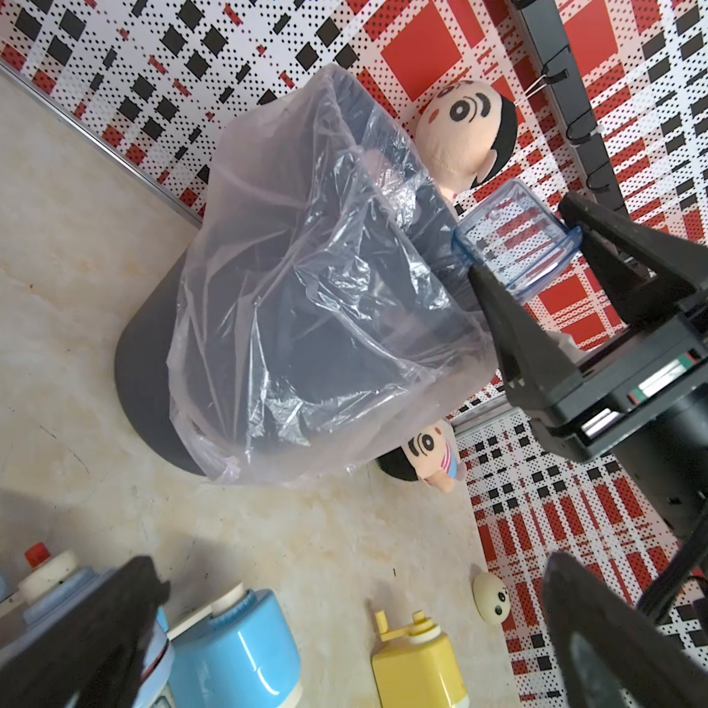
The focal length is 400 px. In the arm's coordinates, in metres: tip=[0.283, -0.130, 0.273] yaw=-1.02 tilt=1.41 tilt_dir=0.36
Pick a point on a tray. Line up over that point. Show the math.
Tray: pixel (514, 239)
Where the gripper would land: left of the picture
Error right in the picture ≈ 0.063 m
Error up in the picture ≈ 0.166 m
Picture right, in the arm's axes = (cos(yaw), sin(yaw)) = (cos(-1.02), sin(-1.02)) = (0.523, -0.852)
Picture up, in the arm's axes = (-sin(yaw), cos(yaw)) = (0.852, 0.523)
Move = error right · picture right + error up · picture up = 0.063 · (0.523, -0.852) + 0.166 · (0.852, 0.523) = (0.174, 0.033) m
Goal = tip + move = (0.283, -0.130) + (0.174, 0.033) = (0.457, -0.097) m
Distance to move = √(0.174² + 0.033²) = 0.177 m
Lined up before moving (within 0.02 m)? 0.177 ≥ 0.02, so no
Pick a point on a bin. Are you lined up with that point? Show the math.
Bin: pixel (297, 294)
Where the gripper would land: left of the picture
Error right in the picture ≈ -0.008 m, after correcting for the viewing angle (in raw pixels, the point is right of the landing spot)
Error up in the picture ≈ 0.127 m
Picture right, in the arm's axes = (cos(yaw), sin(yaw)) = (cos(-1.02), sin(-1.02)) = (0.523, -0.852)
Picture up, in the arm's axes = (-sin(yaw), cos(yaw)) = (0.852, 0.523)
Move = error right · picture right + error up · picture up = -0.008 · (0.523, -0.852) + 0.127 · (0.852, 0.523) = (0.104, 0.073) m
Goal = tip + move = (0.283, -0.130) + (0.104, 0.073) = (0.387, -0.057) m
Distance to move = √(0.104² + 0.073²) = 0.127 m
Lined up (within 0.02 m)? 0.127 ≥ 0.02, so no
